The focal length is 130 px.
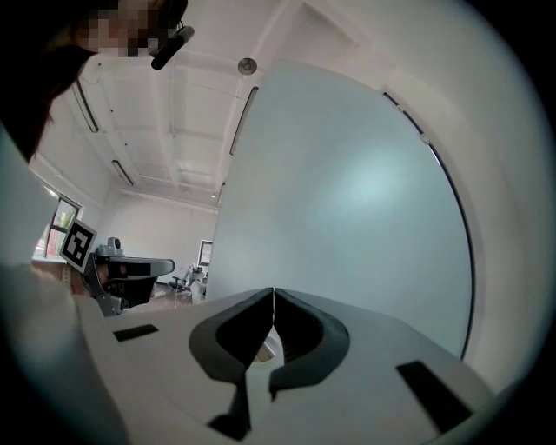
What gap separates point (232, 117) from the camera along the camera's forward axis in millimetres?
2060

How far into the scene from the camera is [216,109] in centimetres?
186.6

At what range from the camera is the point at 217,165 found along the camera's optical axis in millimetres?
3319

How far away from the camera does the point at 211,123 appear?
2.14 m

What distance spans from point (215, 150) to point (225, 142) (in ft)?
1.21

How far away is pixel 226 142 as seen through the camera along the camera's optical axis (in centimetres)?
262.6

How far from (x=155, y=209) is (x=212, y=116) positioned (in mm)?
3816

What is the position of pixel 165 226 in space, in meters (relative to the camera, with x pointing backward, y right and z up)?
(-3.762, -3.819, -0.108)

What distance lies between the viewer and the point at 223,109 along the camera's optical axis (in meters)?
1.89

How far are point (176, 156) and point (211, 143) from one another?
3.678 ft

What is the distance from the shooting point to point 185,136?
2307 mm

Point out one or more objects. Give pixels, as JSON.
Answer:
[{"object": "glass door", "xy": [347, 201]}]

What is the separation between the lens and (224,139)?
255.3cm

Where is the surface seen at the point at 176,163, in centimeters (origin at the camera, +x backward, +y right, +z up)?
(-301.2, -280.3, 168.6)

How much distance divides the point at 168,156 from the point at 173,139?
54.7cm
